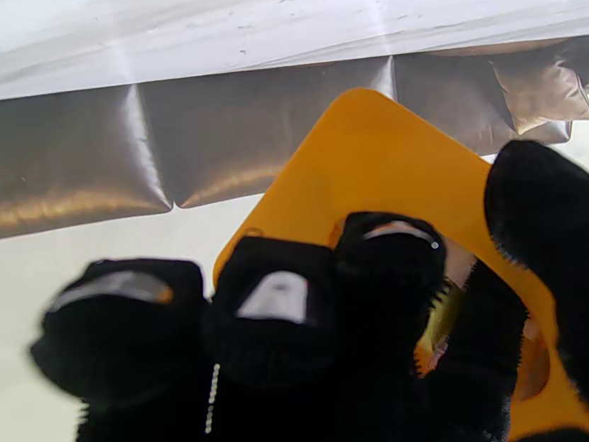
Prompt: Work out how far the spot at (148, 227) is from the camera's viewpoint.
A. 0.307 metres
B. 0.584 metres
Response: B

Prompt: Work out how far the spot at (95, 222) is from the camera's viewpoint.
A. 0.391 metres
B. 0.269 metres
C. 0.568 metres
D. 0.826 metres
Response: C

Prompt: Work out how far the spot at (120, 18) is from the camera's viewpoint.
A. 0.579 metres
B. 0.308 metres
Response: B

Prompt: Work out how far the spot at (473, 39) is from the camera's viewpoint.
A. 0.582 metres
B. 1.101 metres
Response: A

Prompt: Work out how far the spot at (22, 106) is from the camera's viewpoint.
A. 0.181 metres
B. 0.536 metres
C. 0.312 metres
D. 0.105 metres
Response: B

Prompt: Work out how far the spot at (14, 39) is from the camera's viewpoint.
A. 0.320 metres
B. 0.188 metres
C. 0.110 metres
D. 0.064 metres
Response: A

